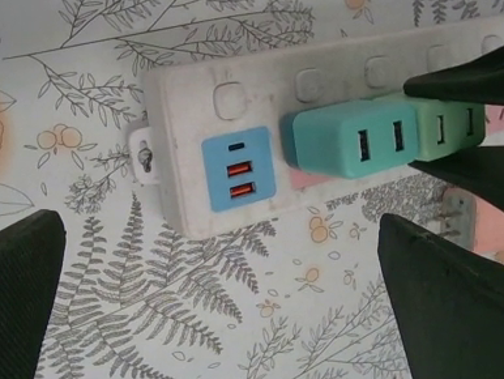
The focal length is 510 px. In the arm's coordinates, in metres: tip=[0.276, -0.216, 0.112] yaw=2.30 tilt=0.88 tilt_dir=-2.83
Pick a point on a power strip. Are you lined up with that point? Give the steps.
Power strip: at (221, 103)
Going straight down, the gripper lands at: (125, 180)
Error right in the picture ≈ 0.034 m
Error up in the picture ≈ 0.035 m
Picture right, in the arm's axes = (cos(yaw), sin(yaw)) = (cos(2.30), sin(2.30)) = (-0.666, 0.746)
Picture up, in the arm's axes = (-sin(yaw), cos(yaw)) = (-0.746, -0.666)
Move = error right * picture right + error up * picture up = 0.034 * (-0.666, 0.746) + 0.035 * (-0.746, -0.666) = (-0.049, 0.002) m
Goal = tip + move = (0.276, -0.216) + (-0.049, 0.002) = (0.227, -0.214) m
Distance to move = sqrt((-0.049)^2 + 0.002^2) = 0.049 m
Lined up (within 0.02 m)? 0.049 >= 0.02, so no
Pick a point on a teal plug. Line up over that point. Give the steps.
Teal plug: at (357, 137)
Going straight down, the gripper lands at: (125, 180)
Error right in the picture ≈ 0.072 m
Error up in the picture ≈ 0.022 m
Picture right, in the arm's axes = (cos(yaw), sin(yaw)) = (cos(2.30), sin(2.30)) = (-0.666, 0.746)
Picture up, in the arm's axes = (-sin(yaw), cos(yaw)) = (-0.746, -0.666)
Move = error right * picture right + error up * picture up = 0.072 * (-0.666, 0.746) + 0.022 * (-0.746, -0.666) = (-0.064, 0.039) m
Goal = tip + move = (0.276, -0.216) + (-0.064, 0.039) = (0.212, -0.177) m
Distance to move = sqrt((-0.064)^2 + 0.039^2) = 0.075 m
Lined up before moving (within 0.02 m)? 0.075 >= 0.02, so no
